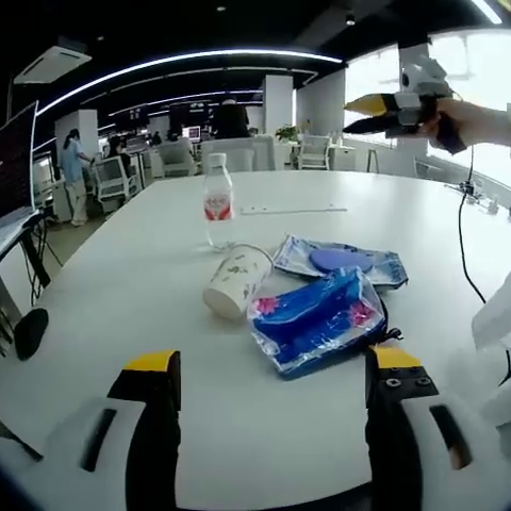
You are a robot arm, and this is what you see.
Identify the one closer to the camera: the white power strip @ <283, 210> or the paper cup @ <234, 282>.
the paper cup
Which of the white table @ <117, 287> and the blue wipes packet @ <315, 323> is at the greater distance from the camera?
the white table
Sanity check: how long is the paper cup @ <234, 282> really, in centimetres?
approx. 9.8cm
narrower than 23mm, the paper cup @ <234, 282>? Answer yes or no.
no
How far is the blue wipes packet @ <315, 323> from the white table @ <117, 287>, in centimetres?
approx. 31.7cm
